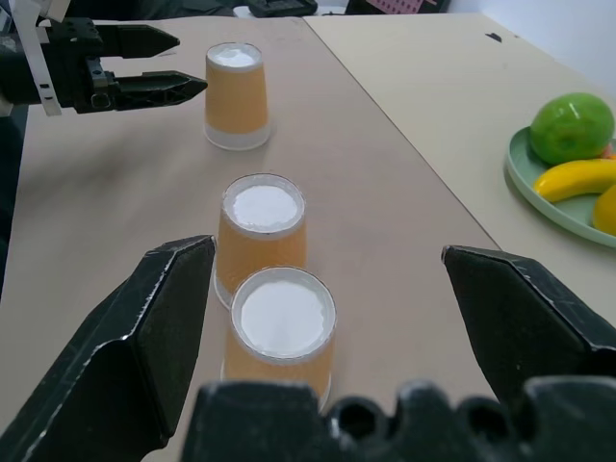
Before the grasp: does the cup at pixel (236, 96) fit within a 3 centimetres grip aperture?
no
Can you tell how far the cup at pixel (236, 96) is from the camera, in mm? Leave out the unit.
365
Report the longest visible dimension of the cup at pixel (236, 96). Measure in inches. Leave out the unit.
4.0
